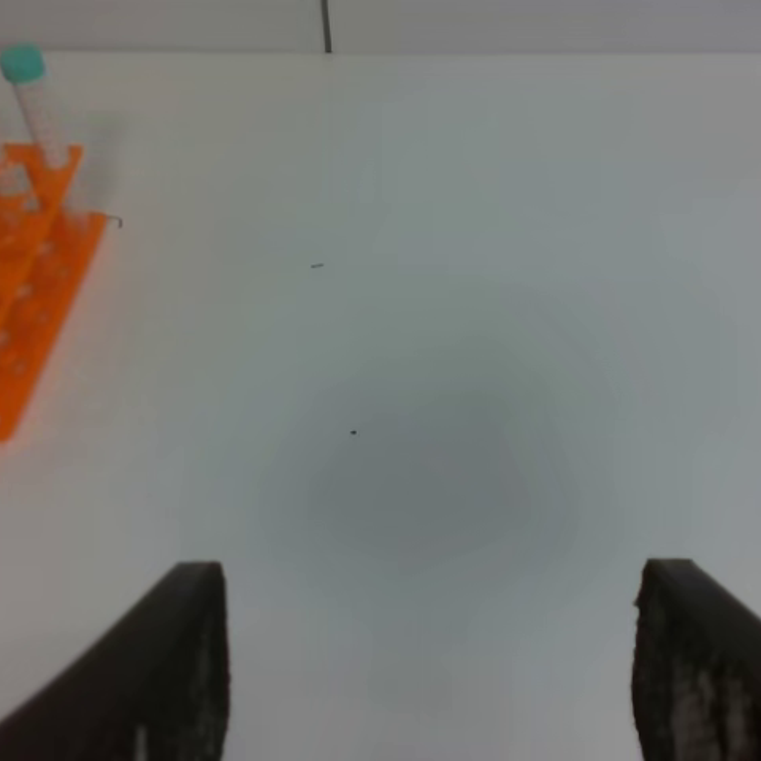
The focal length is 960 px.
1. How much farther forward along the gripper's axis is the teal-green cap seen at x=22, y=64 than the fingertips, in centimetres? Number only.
40.3
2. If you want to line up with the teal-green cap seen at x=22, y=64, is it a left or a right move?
left
